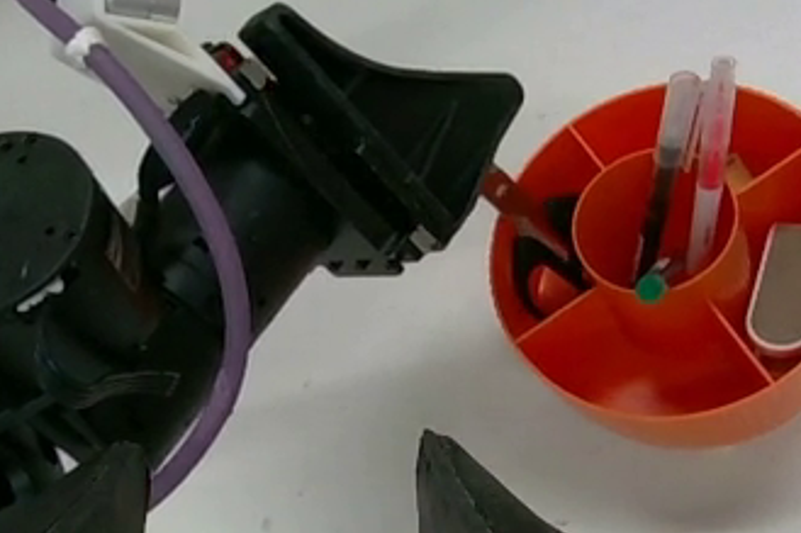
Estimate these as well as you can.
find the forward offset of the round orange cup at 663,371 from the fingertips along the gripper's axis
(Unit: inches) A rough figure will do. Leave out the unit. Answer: 7
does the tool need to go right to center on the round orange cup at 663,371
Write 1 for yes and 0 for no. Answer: 1
